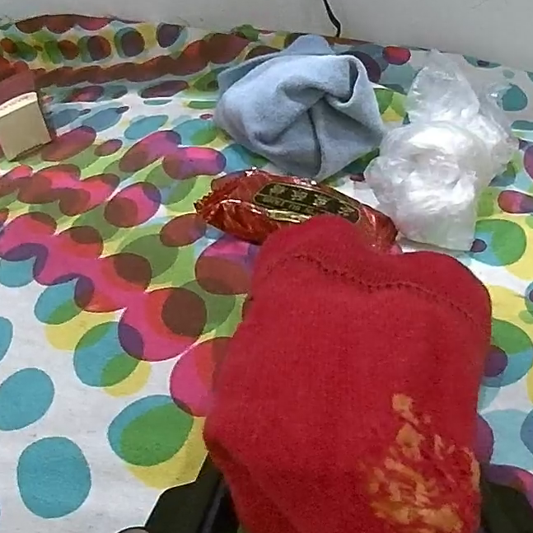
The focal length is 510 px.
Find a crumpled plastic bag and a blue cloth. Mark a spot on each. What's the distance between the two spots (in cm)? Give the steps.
Crumpled plastic bag: at (442, 160), depth ≈ 16.2 cm
Blue cloth: at (302, 110), depth ≈ 17.8 cm
Offset in the image plane ≈ 5.4 cm
Depth offset = 17.8 - 16.2 = 1.6 cm
Total distance = √(offset in the image plane² + depth offset²) = √(5.4² + 1.6²) = 5.6 cm
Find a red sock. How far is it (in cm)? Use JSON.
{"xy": [352, 382], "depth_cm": 9.1}
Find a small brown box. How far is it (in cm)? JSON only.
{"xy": [18, 119], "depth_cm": 21.6}
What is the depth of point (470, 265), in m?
0.171
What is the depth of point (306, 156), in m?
0.191
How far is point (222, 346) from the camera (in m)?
0.152
